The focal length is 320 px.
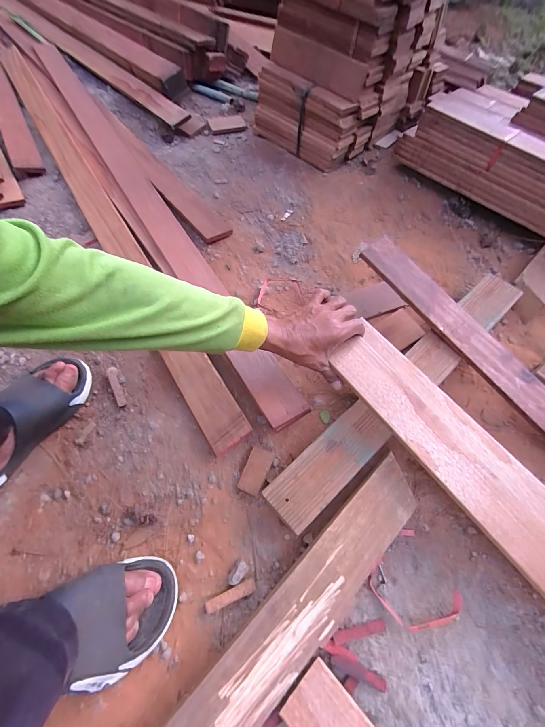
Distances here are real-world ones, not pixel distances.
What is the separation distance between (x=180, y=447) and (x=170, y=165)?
0.751m

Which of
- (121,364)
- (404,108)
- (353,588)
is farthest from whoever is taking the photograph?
(404,108)

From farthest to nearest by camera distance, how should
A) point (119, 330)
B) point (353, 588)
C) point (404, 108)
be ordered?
point (404, 108), point (353, 588), point (119, 330)

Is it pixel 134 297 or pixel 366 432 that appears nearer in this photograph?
pixel 134 297

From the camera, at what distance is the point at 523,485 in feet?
1.417

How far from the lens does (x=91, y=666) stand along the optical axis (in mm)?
344

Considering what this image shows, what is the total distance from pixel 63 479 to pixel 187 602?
247mm

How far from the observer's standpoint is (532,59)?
1.176 m

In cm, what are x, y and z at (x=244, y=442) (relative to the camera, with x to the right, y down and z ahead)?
(-4.3, 12.2, 50.2)

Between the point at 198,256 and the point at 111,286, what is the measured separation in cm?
38.5

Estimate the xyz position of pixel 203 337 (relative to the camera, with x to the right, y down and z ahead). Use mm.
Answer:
(-73, -28, 343)

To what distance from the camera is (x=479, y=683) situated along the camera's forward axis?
36.6 cm

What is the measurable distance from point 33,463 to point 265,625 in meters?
0.390

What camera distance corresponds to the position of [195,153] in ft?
2.906

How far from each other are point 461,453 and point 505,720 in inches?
11.03

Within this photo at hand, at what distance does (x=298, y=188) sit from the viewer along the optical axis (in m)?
0.820

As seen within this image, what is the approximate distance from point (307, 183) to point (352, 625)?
893 mm

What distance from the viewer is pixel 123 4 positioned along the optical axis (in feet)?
4.032

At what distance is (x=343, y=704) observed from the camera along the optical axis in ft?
1.144

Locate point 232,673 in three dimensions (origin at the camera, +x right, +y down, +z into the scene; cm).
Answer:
(-4.1, 31.7, 33.3)

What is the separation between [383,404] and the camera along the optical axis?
1.401 feet

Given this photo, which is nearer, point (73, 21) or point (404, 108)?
point (404, 108)

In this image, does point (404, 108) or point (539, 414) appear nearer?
point (539, 414)
